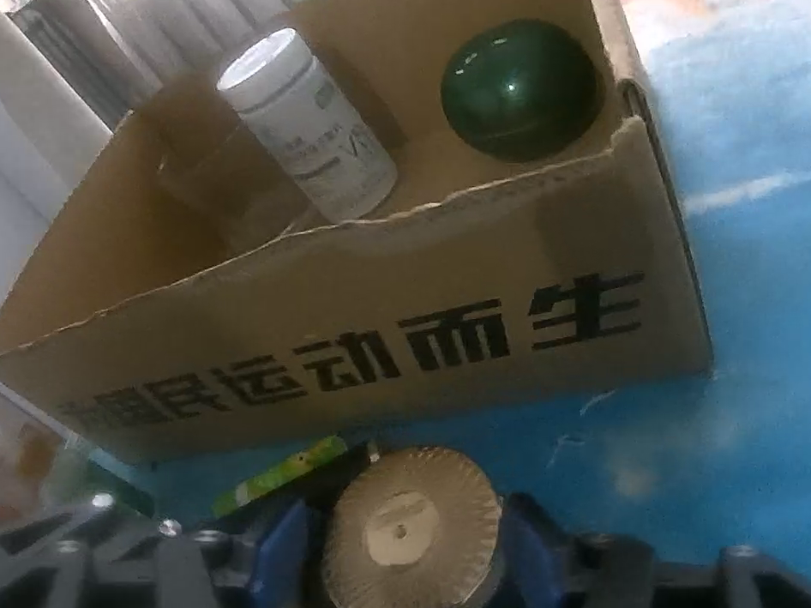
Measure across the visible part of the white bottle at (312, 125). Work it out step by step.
Actual span ≈ 5.2 cm
Edge pixels: (273, 158), (347, 98)
Apparent span = √((347 - 273)² + (158 - 98)²) = 95 px
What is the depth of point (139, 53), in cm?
206.5
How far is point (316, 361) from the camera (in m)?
0.21
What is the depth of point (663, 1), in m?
0.36
